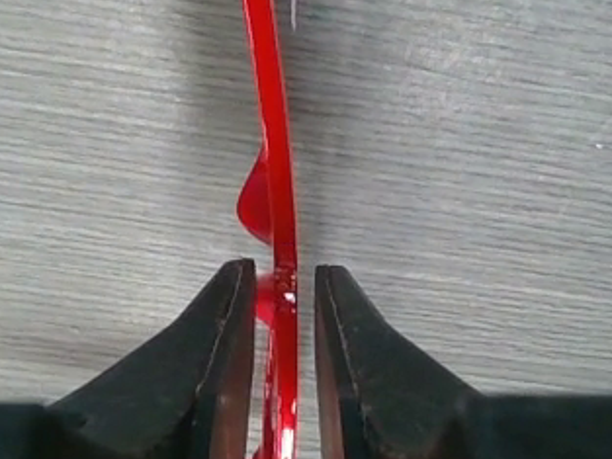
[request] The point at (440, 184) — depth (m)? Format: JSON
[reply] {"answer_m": 0.173}
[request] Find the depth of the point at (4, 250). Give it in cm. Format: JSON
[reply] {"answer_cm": 18.2}
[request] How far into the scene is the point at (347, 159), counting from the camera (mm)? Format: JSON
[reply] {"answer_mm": 169}
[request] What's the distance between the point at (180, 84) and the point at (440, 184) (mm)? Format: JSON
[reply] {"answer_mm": 62}
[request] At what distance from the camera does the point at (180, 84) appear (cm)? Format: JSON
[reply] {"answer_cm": 15.8}
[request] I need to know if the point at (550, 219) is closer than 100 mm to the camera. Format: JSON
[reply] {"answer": false}
